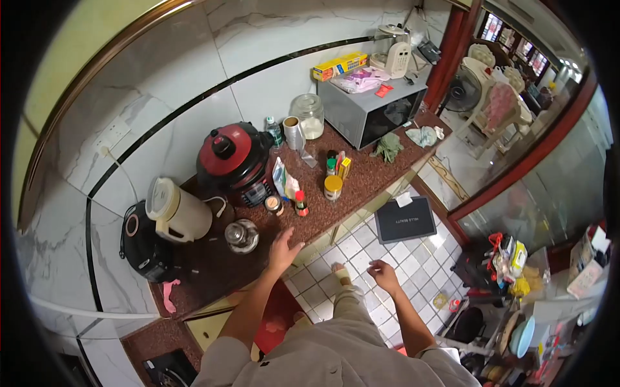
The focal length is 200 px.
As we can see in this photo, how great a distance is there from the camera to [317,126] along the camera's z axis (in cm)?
90.5

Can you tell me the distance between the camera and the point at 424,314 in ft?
3.816

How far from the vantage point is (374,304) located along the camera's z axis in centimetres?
126.3

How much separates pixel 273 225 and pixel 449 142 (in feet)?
6.784

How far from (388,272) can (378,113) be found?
0.800 meters

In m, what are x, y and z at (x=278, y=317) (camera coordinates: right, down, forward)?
(-0.249, 0.836, 1.139)

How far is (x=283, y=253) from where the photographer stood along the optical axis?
0.549m

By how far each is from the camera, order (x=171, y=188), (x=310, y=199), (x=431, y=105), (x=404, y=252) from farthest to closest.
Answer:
1. (x=404, y=252)
2. (x=431, y=105)
3. (x=310, y=199)
4. (x=171, y=188)

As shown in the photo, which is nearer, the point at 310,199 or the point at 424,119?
the point at 310,199

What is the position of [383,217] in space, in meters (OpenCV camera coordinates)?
(0.549, 0.194, 1.527)

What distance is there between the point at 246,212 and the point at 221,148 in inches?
12.07

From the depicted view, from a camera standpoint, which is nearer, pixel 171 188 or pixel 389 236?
pixel 171 188

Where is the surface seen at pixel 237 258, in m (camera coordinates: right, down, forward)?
(-0.468, 0.389, 1.092)

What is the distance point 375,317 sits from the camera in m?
1.214

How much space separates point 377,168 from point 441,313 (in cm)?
133.4

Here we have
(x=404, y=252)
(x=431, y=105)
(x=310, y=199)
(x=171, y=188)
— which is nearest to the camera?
(x=171, y=188)

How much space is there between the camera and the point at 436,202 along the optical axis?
1.547 meters

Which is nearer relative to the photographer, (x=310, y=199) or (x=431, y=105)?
(x=310, y=199)

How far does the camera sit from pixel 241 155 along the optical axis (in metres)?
0.593

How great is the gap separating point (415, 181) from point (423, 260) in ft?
2.262

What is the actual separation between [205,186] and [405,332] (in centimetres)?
82.1

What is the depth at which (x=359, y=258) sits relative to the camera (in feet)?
4.682

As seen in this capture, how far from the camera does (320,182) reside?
84.6 cm
